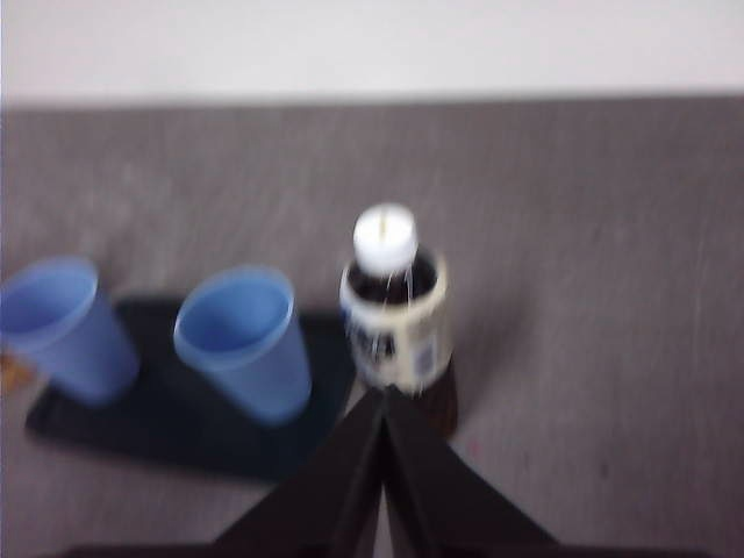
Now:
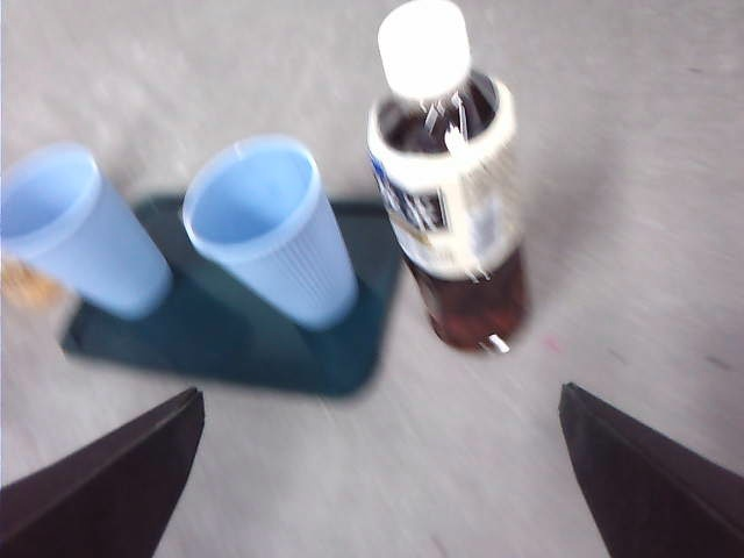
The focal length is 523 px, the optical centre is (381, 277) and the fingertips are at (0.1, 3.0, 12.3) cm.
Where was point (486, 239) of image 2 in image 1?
[422, 368]
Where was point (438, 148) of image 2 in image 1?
[392, 302]
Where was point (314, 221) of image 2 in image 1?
[284, 340]
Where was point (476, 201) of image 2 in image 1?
[416, 342]
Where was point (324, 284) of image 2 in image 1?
[285, 389]
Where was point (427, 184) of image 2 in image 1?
[382, 328]
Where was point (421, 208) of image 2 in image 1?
[376, 344]
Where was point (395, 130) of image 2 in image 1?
[361, 286]
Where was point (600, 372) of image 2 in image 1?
[511, 473]
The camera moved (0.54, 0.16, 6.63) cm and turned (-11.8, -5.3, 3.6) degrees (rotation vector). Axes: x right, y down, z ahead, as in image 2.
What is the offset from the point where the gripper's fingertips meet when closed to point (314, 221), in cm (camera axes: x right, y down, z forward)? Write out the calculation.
In image 1: (284, 340)
Lens distortion: small
Without the rotation = (284, 340) rotated by (11.8, 5.3, -3.6) degrees = (334, 236)
Disparity in x = 334 - 314 = 20 px
Pixels from centre = 334 - 381 = -47 px
Depth = (focal length · move right - pixels from centre · move ahead) / disparity = (523 · 0.54 - (-47) · 6.63) / 20 = (282.42 - (-311.61)) / 20 = 594.03 / 20 = 29.7 cm
Right of the camera = (x - centre x) · depth / focal length = (314 - 381) · 29.7 / 523 = -3.8 cm
Down from the camera = (y - centre y) · depth / focal length = (221 - 277) · 29.7 / 523 = -3.2 cm
Offset = (right, down, depth) - fingertips = (-3.8, -3.2, 29.7) - (0.1, 3.0, 12.3) = (-3.9, -6.2, 17.4) cm
Between the fingers? no
